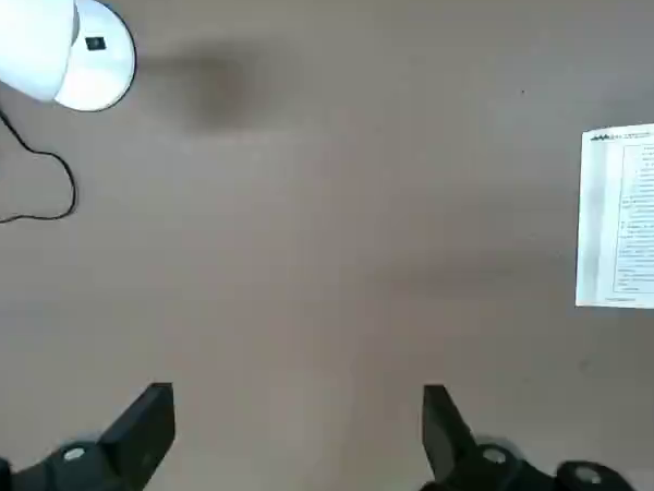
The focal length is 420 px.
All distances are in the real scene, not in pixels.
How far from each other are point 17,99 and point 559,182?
0.747 m

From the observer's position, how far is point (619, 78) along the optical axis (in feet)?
1.776

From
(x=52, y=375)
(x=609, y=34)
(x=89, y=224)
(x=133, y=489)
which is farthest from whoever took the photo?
(x=52, y=375)

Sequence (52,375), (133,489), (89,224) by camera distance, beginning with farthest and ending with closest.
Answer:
1. (52,375)
2. (89,224)
3. (133,489)

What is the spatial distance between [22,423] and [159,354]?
0.887ft

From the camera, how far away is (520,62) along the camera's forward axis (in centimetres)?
54.2

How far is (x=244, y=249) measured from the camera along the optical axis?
1.973 feet

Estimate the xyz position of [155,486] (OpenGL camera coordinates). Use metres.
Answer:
(-0.283, -0.396, -0.679)

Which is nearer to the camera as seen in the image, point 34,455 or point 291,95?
point 291,95

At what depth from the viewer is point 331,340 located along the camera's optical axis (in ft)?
2.038

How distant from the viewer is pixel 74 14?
0.965ft

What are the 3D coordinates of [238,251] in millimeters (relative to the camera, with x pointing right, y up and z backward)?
(-127, -9, -603)

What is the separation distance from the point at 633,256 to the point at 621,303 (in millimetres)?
74

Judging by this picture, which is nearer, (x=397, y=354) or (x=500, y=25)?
(x=500, y=25)

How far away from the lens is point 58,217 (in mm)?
605

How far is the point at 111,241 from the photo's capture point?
23.93 inches

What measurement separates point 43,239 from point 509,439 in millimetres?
760

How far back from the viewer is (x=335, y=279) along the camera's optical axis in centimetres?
60.4

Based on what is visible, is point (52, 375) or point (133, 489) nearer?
point (133, 489)

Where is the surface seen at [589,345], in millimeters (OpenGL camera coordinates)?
(379, -144, -607)

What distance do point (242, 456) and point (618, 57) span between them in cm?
77.3

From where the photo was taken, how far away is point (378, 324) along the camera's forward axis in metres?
0.614

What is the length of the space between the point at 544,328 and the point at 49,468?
0.639 m
